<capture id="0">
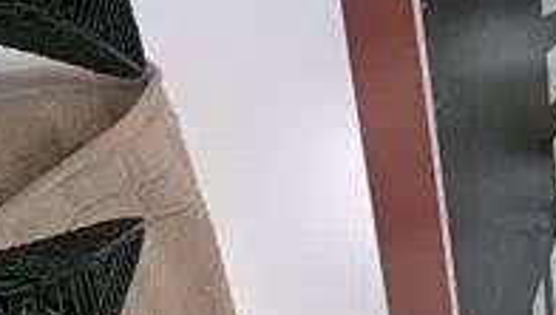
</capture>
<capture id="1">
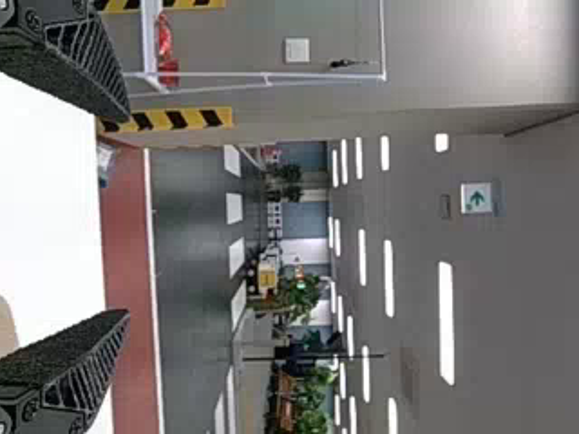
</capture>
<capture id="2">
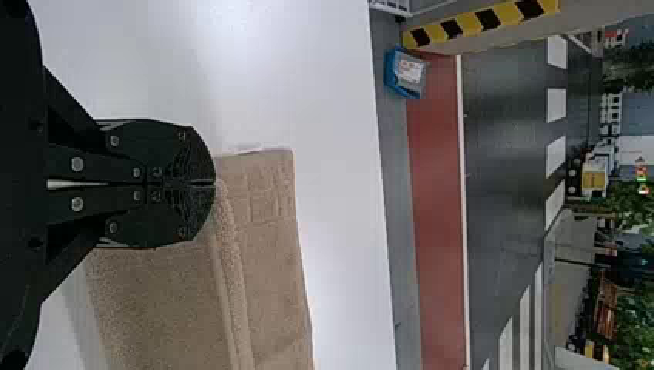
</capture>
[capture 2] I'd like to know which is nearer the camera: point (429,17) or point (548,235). Point (429,17).
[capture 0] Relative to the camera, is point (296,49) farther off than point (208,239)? Yes.
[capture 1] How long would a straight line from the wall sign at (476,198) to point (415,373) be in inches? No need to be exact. My estimate is 127 in.
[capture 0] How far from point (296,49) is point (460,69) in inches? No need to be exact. I get 129 in.
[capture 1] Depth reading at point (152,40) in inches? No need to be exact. Its depth is about 71 in.
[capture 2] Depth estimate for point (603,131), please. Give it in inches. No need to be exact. Around 458 in.
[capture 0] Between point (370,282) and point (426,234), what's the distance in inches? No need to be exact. About 97 in apart.
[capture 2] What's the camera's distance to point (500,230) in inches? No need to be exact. That's 150 in.
